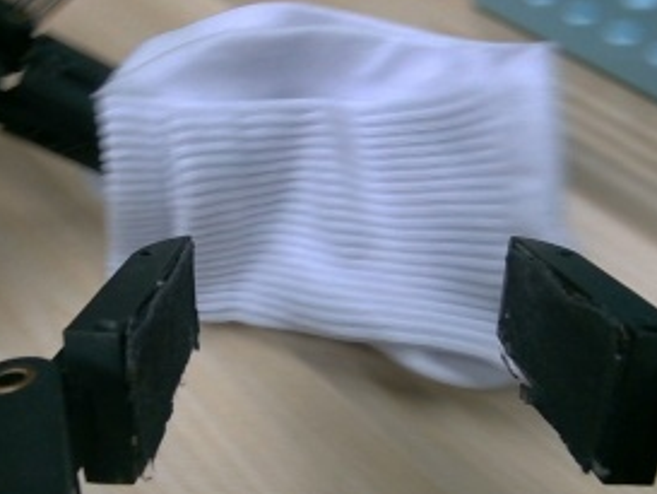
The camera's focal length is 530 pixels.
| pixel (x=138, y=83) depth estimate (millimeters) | 164 |
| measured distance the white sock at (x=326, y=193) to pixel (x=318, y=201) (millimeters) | 3 |
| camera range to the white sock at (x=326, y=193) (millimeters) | 171 |
